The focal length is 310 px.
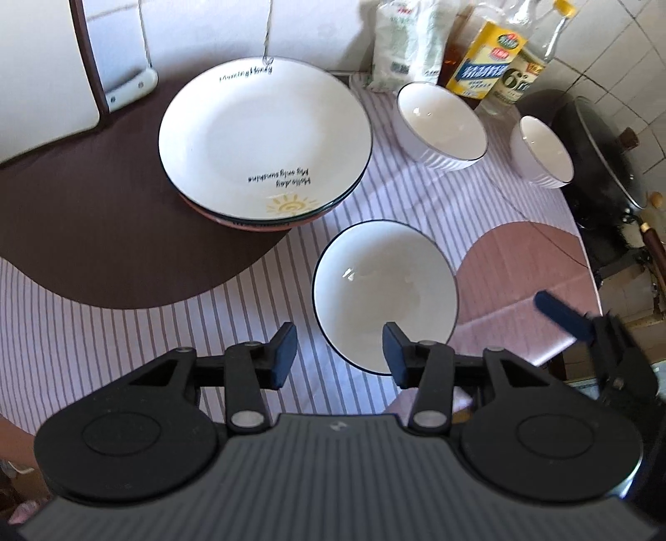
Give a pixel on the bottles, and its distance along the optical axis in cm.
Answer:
(487, 50), 29.9 cm

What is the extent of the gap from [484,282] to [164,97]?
444 millimetres

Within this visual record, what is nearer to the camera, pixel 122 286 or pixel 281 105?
pixel 122 286

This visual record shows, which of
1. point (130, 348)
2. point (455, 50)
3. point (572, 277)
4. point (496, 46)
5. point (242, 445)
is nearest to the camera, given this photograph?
point (242, 445)

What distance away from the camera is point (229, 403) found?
64mm

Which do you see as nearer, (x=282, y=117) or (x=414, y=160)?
(x=282, y=117)

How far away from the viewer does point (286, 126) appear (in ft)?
0.982

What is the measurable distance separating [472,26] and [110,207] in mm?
485

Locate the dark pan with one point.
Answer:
(600, 153)

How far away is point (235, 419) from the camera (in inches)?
2.30

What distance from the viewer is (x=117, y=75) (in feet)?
0.888

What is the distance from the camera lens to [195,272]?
258 millimetres

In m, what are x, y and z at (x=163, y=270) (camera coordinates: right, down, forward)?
(-0.156, 0.013, 0.251)

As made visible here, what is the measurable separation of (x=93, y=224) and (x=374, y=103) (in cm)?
36.5

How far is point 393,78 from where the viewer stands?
1.162ft

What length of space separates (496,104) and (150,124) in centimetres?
50.4

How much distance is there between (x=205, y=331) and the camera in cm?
24.5

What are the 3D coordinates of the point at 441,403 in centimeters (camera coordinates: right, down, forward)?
(2.5, 3.5, 6.4)

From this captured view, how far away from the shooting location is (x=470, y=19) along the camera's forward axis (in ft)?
0.962

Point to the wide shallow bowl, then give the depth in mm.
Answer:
(384, 295), 268 mm
